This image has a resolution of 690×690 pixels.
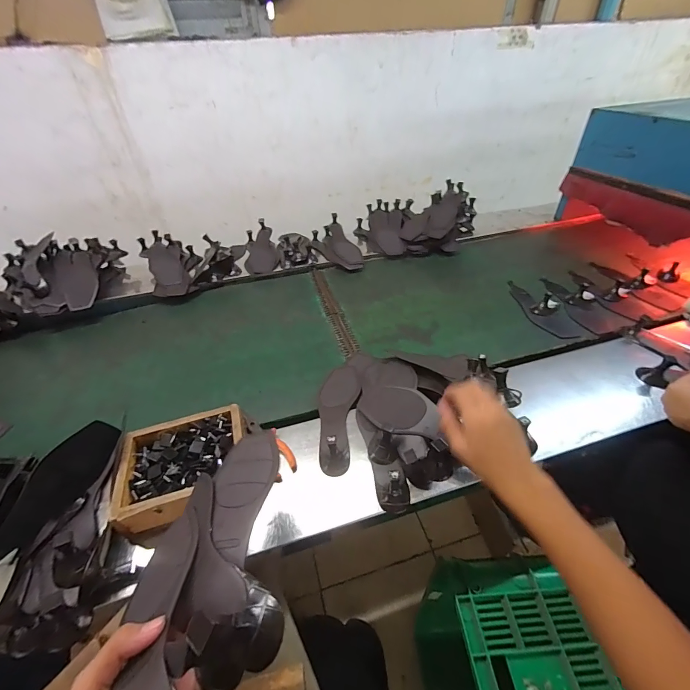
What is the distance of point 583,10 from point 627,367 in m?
2.088

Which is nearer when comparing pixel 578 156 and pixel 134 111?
pixel 578 156

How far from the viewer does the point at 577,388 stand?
2.164 ft

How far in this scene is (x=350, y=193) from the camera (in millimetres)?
1862

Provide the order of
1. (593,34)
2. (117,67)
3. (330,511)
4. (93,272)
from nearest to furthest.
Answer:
(330,511) < (93,272) < (117,67) < (593,34)

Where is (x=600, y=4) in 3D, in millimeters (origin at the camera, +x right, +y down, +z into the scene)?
(1303, -1739, 1745)

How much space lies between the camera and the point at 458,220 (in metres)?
1.140

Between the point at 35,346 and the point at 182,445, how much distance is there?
0.660 meters

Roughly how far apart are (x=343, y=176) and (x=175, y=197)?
846mm

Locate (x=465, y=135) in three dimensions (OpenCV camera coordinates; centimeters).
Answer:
(67.1, -116.2, 190.3)

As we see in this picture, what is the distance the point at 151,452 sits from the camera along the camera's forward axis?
54.6 cm

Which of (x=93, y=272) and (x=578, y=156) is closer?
(x=93, y=272)

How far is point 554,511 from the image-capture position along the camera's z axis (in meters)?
0.360

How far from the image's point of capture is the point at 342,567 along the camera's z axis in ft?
3.788

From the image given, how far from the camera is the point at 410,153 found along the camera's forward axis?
187.0 centimetres

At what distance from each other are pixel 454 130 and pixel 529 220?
89.3cm

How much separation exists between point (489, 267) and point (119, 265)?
1.157 metres

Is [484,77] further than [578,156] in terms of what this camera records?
Yes

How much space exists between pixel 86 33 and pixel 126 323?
1287 millimetres

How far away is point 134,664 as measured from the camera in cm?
25.6

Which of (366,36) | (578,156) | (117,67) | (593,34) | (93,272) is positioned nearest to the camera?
(93,272)

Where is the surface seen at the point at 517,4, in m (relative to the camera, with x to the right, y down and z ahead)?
(0.846, -1.674, 1.680)

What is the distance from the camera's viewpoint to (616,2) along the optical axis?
176.5cm
